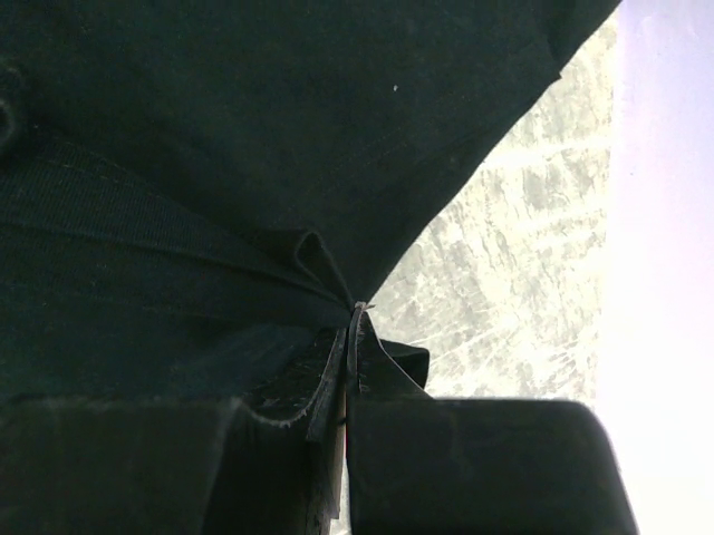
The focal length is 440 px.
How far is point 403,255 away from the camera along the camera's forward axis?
210 millimetres

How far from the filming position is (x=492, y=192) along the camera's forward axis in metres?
0.24

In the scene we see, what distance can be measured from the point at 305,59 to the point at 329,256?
0.07 m

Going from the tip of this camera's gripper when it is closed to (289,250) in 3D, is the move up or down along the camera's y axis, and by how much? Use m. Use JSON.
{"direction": "up", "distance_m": 0.024}

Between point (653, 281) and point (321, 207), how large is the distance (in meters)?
0.26

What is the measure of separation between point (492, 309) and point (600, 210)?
0.350 ft

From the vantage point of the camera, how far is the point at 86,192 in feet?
0.43

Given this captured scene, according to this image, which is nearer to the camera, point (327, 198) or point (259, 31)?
point (259, 31)

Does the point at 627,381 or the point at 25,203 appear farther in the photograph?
the point at 627,381

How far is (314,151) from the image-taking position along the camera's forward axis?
0.541 ft

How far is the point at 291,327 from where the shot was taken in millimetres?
185

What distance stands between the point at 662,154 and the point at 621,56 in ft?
0.20

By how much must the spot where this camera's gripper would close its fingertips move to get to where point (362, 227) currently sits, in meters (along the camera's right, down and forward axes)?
(0.004, -0.035, 0.041)

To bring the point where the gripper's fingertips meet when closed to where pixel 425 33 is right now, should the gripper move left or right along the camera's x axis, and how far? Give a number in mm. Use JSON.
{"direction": "right", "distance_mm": 28}

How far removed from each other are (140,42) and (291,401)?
0.373 ft

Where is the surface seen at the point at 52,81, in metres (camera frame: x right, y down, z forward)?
(-0.085, -0.050, 0.119)

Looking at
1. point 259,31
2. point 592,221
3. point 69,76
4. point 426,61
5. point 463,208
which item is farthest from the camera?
point 592,221

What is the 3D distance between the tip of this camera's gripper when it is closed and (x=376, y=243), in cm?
5.8

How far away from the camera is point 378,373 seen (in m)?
0.09

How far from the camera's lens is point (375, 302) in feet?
0.73

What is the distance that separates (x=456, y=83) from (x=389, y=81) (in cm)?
3.3

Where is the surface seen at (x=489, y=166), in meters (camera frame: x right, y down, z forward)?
(0.064, -0.051, 0.229)

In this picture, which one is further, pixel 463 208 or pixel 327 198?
pixel 463 208

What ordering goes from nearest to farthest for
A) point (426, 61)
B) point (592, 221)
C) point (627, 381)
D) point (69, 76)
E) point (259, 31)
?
point (69, 76)
point (259, 31)
point (426, 61)
point (592, 221)
point (627, 381)

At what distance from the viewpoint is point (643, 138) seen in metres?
0.26

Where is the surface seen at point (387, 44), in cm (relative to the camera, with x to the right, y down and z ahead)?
(0.8, -8.2, 16.2)

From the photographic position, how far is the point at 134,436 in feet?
0.11
